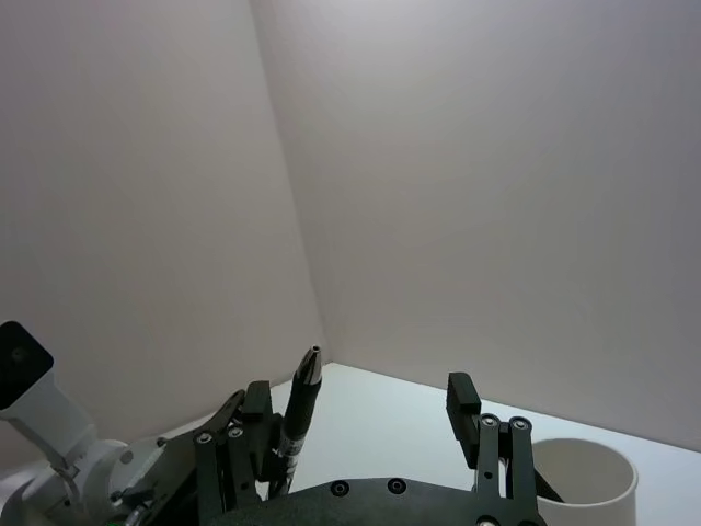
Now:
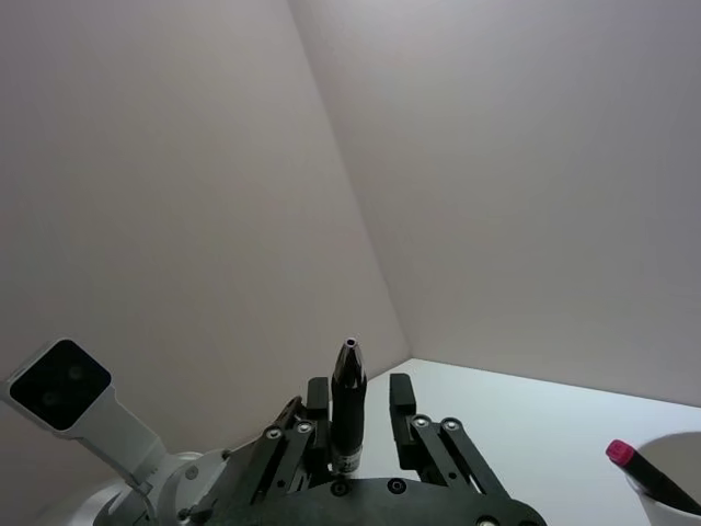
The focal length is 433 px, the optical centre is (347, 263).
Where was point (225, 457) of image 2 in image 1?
[160, 444]
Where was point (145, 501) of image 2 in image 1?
[68, 485]
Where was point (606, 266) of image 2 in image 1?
[513, 295]
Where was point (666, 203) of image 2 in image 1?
[565, 247]
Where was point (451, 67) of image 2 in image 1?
[401, 98]
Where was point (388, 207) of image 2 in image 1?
[327, 216]
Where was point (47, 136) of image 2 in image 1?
out of view
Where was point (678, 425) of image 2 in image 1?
[555, 435]
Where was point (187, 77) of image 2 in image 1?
[140, 58]
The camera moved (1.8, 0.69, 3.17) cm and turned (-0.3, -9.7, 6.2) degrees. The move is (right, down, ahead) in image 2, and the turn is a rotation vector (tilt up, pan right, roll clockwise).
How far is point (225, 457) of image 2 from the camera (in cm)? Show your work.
Same point in image 1: (160, 444)
Lens distortion: small
With the camera's turn undone = (160, 444) rotated by (0.3, 9.7, -6.2) degrees = (261, 446)
Shift in x = 261 − 225 = 36 px
Pixels from centre = 261 − 347 = -86 px
Depth = (focal length × move right − pixels from centre × move ahead) ÷ shift = (433 × 1.8 − (-86) × 3.17) ÷ 36 = (779.4 − (-272.62)) ÷ 36 = 1052.02 ÷ 36 = 29.2 cm
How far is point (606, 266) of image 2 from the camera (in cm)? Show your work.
Same point in image 1: (513, 295)
Lens distortion: small
With the camera's turn undone = (513, 295) rotated by (0.3, 9.7, -6.2) degrees = (606, 272)
Shift in y = 272 − 266 = 6 px, too small to triangulate
Depth ≈ 53.9 cm
